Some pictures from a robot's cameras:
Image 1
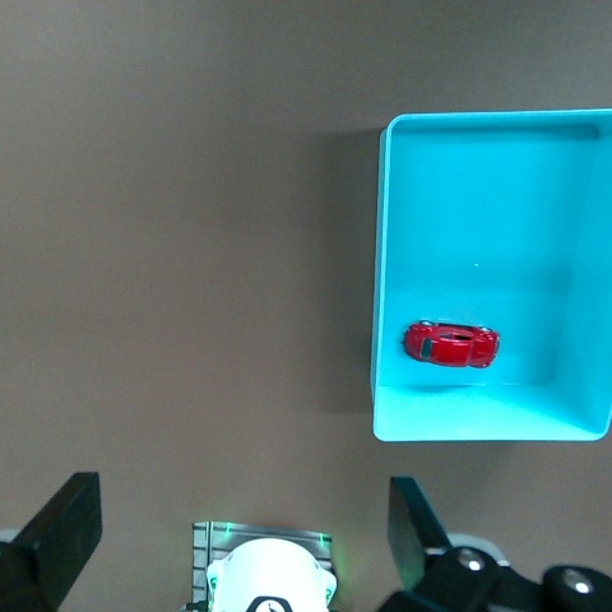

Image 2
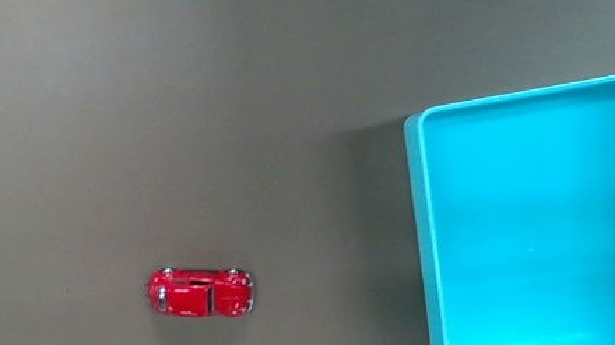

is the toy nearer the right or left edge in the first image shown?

Right.

